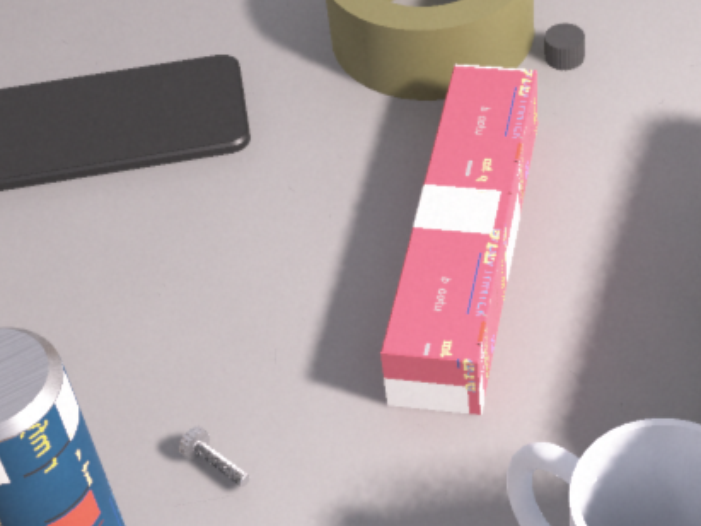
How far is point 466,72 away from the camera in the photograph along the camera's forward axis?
0.789 metres

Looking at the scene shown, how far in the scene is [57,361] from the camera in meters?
0.564

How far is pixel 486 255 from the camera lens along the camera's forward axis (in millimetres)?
703

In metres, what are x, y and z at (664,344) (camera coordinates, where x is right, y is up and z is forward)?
(0.145, -0.037, 0.707)

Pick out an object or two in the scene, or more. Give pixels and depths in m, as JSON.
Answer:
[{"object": "phone", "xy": [98, 125], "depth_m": 0.834}]

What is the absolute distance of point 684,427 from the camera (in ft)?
1.794

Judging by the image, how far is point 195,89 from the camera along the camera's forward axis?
84.7cm

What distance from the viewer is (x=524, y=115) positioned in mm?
763

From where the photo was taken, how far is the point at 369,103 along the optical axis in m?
0.838

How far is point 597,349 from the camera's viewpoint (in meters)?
0.709
